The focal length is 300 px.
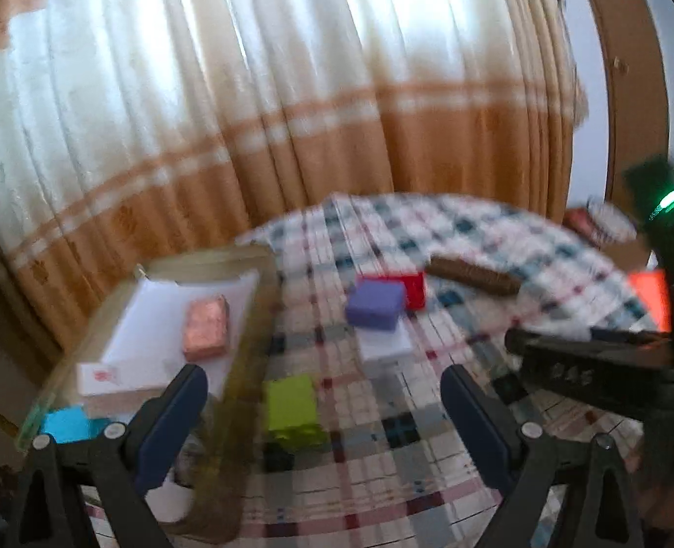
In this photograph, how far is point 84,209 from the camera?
53.9 cm

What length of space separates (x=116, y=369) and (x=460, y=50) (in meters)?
0.85

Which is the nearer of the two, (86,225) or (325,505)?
(325,505)

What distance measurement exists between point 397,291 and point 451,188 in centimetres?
61.3

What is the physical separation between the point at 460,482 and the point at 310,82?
63.1 cm

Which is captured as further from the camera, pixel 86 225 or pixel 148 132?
pixel 86 225

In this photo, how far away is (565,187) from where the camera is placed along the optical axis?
676 millimetres

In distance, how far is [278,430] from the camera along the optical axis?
157 millimetres

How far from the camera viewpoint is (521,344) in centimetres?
15.8

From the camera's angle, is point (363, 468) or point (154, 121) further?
point (154, 121)

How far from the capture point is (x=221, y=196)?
0.61 meters

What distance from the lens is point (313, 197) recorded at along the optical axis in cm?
62.3

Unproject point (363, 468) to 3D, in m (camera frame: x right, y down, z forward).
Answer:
(0.017, 0.117, 0.153)

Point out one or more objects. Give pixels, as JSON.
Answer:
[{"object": "pale wall", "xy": [591, 72]}]

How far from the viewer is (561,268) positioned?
0.24m

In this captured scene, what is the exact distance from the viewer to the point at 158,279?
0.34 metres

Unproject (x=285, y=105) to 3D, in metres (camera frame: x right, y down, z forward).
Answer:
(-0.098, -0.334, 0.520)

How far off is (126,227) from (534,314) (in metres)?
0.80
